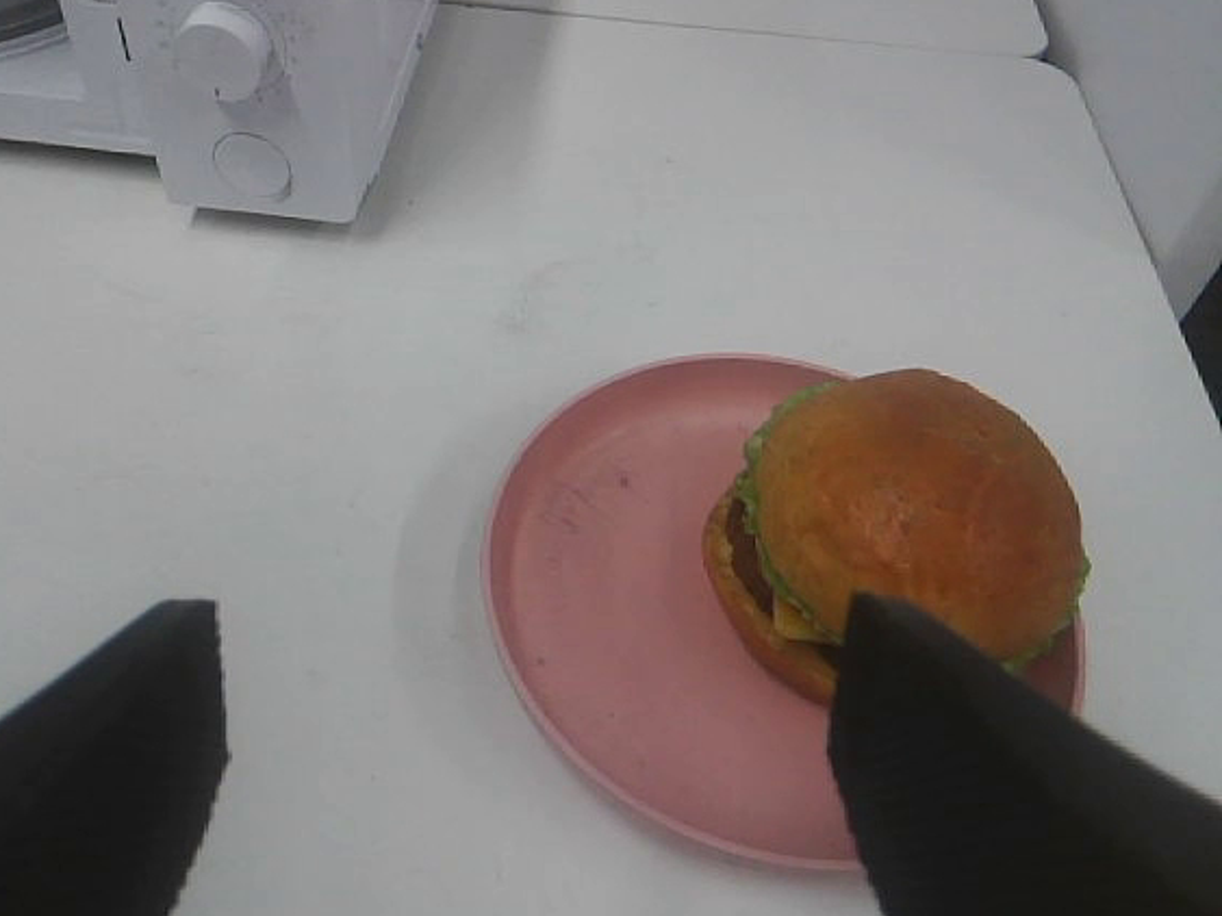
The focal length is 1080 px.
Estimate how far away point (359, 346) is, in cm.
49.2
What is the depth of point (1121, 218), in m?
0.58
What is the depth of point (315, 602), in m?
0.40
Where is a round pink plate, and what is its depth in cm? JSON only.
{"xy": [615, 548], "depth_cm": 41.8}
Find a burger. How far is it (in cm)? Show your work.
Position in the image: (908, 515)
Opposite edges: (708, 562), (1076, 501)
Apparent size = √((1076 − 708)² + (562 − 501)²) = 373 px
Physical size ≈ 12.1 cm
Distance from the camera = focal length × physical size / apparent size = 1080 × 12.1 / 373 = 35.0 cm
